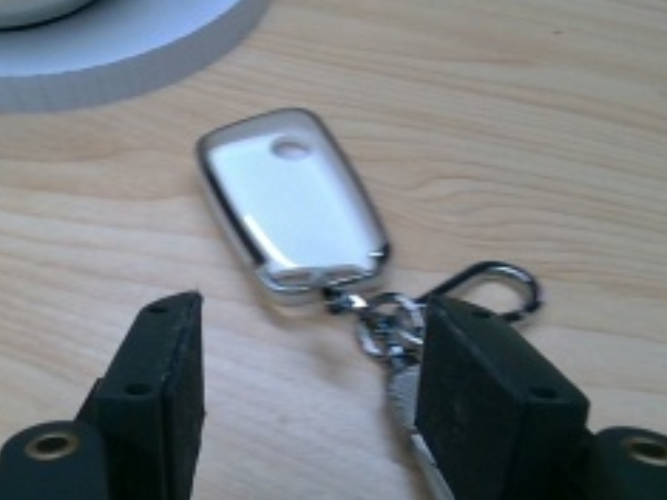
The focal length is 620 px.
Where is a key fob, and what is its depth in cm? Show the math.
Location: (296, 214)
Opposite edges: (232, 240), (354, 174)
Size in pixels = √((354 − 232)² + (240 − 174)²) = 139 px
Actual size ≈ 4.1 cm
Distance = focal length × actual size ÷ size in pixels = 620 × 4.1 ÷ 139 = 18.3 cm
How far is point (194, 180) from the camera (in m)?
0.20
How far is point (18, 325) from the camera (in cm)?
17.1
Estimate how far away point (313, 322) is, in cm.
16.7
